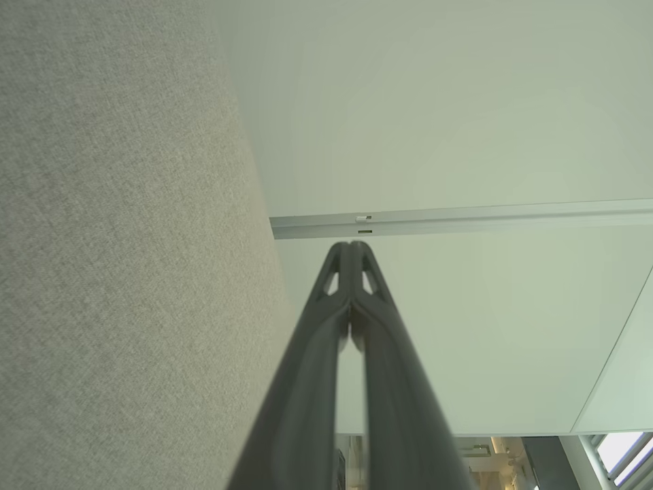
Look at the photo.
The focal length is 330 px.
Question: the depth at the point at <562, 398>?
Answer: 114 centimetres.

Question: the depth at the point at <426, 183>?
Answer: 72 centimetres.

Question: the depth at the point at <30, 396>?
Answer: 14 centimetres.

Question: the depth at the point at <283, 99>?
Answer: 65 centimetres.

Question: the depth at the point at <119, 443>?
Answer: 19 centimetres.

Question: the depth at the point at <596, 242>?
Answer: 78 centimetres.

